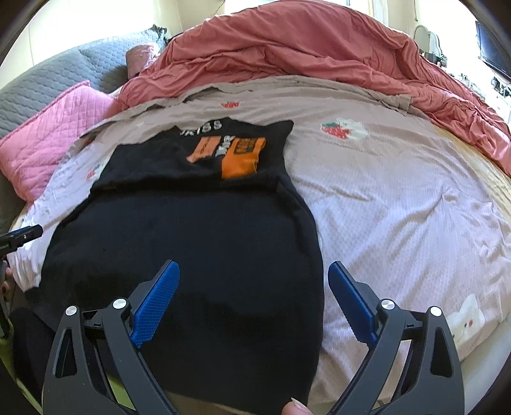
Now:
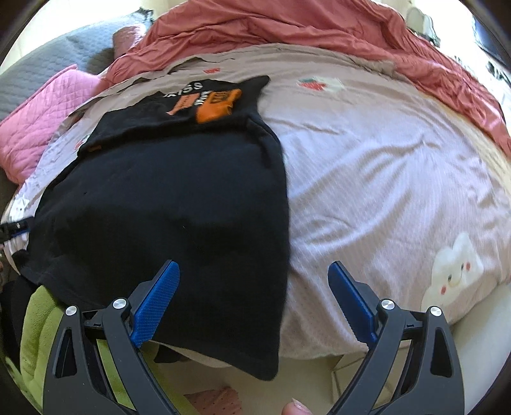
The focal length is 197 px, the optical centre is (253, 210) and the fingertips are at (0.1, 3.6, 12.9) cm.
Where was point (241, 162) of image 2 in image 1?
[275, 242]
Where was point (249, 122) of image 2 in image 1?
[280, 187]
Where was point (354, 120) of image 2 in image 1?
[381, 180]
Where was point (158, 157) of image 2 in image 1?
[183, 220]
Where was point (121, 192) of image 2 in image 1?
[148, 261]
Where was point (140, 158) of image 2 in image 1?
[163, 218]
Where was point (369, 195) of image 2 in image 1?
[393, 275]
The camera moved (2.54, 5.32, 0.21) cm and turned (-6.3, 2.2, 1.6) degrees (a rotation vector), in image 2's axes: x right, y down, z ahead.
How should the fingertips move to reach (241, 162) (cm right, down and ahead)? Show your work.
In image 1: (275, 242)
Lens distortion: small
Without the rotation = (275, 242) rotated by (6.3, -2.2, -1.6) degrees = (268, 219)
Shift in y = 219 − 162 = 57 px
Pixels from centre = 219 − 210 = 9 px
Depth = (focal length × move down − pixels from centre × move ahead) ÷ shift = (197 × 5.32 − 9 × 0.21) ÷ 57 = (1048.04 − 1.89) ÷ 57 = 1046.15 ÷ 57 = 18.4 cm
Right of the camera = (x − centre x) × depth ÷ focal length = (241 − 253) × 18.4 ÷ 197 = -1.1 cm
Down from the camera = (y − centre y) × depth ÷ focal length = (162 − 210) × 18.4 ÷ 197 = -4.5 cm
Offset = (right, down, depth) − fingertips = (-1.1, -4.5, 18.4) − (0.1, 3.6, 12.9) = (-1.2, -8.1, 5.5) cm
Between the fingers? no
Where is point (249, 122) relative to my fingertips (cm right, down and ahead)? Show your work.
In image 1: (280, 187)
Lens distortion: too large to triangulate
Estimated depth ≈ 21.8 cm
Right of the camera ≈ -0.5 cm
Down from the camera ≈ -10.5 cm
Offset = (right, down, depth) − fingertips = (-0.5, -10.5, 21.8) − (0.1, 3.6, 12.9) = (-0.6, -14.1, 8.9) cm
Between the fingers? no
